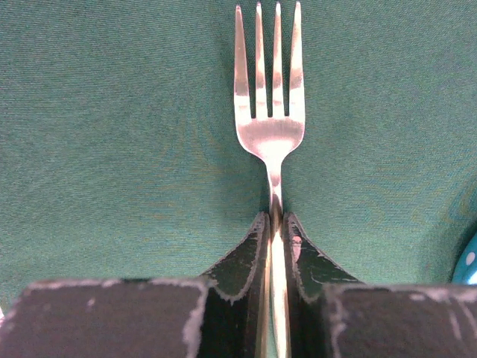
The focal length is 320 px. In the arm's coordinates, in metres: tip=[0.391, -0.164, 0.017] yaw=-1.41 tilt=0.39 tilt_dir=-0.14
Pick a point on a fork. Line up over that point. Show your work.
Fork: at (270, 134)
Where the gripper would land: (276, 218)
Gap right in the image ≈ -0.002 m
Gap up in the image ≈ 0.043 m
Image right, in the arm's axes = (cos(yaw), sin(yaw)) = (cos(-1.41), sin(-1.41)) = (0.160, -0.987)
Image up, in the arm's axes = (-sin(yaw), cos(yaw)) = (0.987, 0.160)
Move = gap right * image right + gap up * image up = -0.002 * (0.160, -0.987) + 0.043 * (0.987, 0.160) = (0.042, 0.009) m
Target = tip + move = (0.391, -0.164) + (0.042, 0.009) = (0.433, -0.155) m
Distance to move = sqrt(0.042^2 + 0.009^2) = 0.043 m
Lined up already (within 0.02 m)? 0.043 >= 0.02, so no
